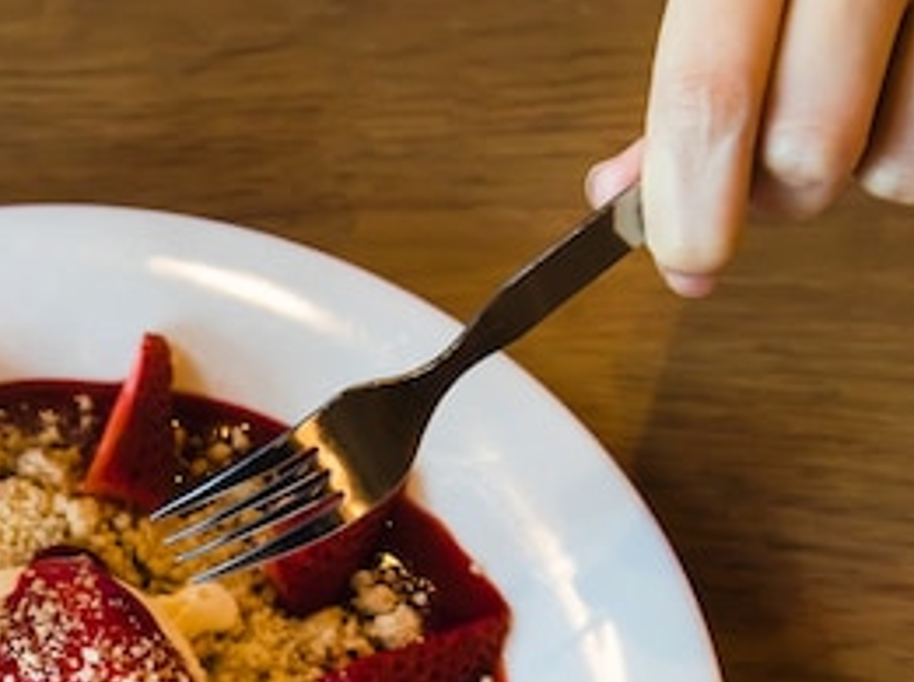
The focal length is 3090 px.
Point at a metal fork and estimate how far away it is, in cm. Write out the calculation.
Pixel: (372, 421)
Edge pixels: (183, 571), (639, 218)
Size in pixels = √((639 − 183)² + (571 − 218)²) = 577 px
Physical size ≈ 11.0 cm
Distance from the camera = focal length × physical size / size in pixels = 3090 × 11.0 / 577 = 58.9 cm
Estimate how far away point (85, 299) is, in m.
0.640
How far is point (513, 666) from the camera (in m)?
0.604
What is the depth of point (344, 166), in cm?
68.2
